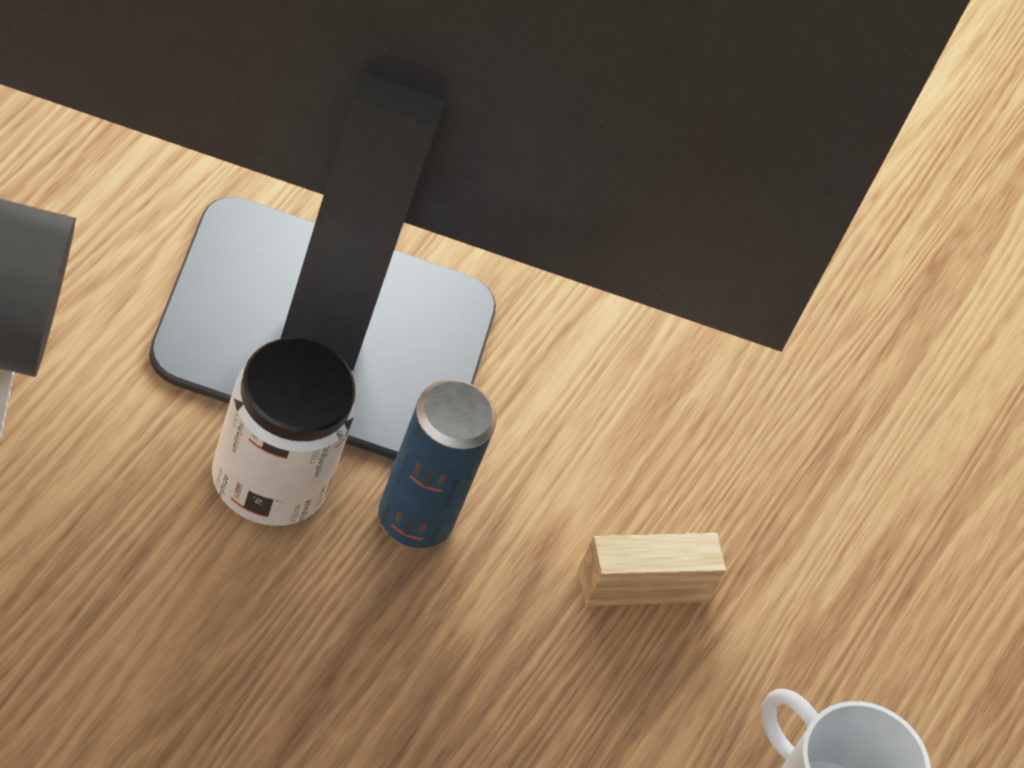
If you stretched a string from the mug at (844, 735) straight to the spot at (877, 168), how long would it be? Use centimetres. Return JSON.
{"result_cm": 39}
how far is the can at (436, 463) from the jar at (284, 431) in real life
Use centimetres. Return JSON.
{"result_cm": 10}
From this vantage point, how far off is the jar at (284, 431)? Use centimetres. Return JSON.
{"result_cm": 193}
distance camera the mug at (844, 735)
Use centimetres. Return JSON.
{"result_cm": 199}
